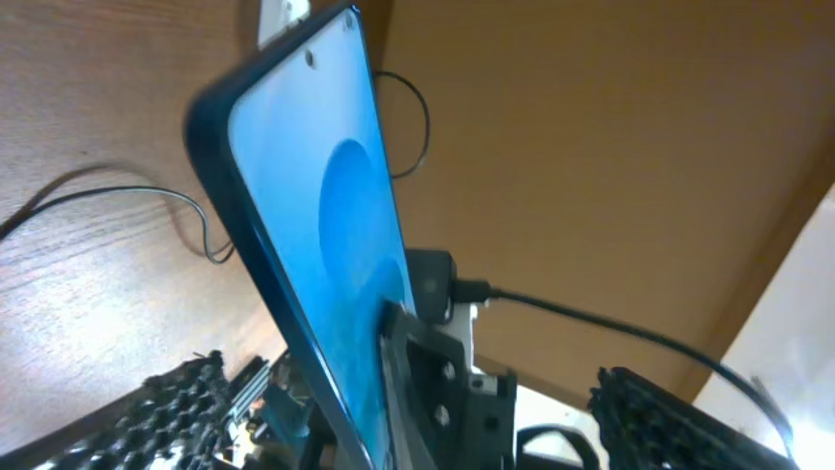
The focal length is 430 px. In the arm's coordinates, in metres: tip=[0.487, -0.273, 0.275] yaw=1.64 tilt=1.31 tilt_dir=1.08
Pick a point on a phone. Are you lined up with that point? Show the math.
Phone: at (282, 124)
Going straight down, the gripper lands at: (319, 354)
Offset right in the picture ~ 0.029 m (measured parallel to the ground, though from here the point appears left of the landing spot)
Offset up in the picture ~ 0.042 m
Picture right, in the arm's axes = (cos(yaw), sin(yaw)) = (cos(1.64), sin(1.64)) = (-0.069, 0.998)
Picture up, in the arm's axes = (-sin(yaw), cos(yaw)) = (-0.998, -0.069)
Move = offset right * picture right + offset up * picture up = 0.029 * (-0.069, 0.998) + 0.042 * (-0.998, -0.069) = (-0.044, 0.026) m
Target = tip + move = (0.487, -0.273) + (-0.044, 0.026) = (0.443, -0.247) m
Distance to move = sqrt((-0.044)**2 + 0.026**2) = 0.051 m
Lined up (within 0.02 m)? 0.051 >= 0.02, so no
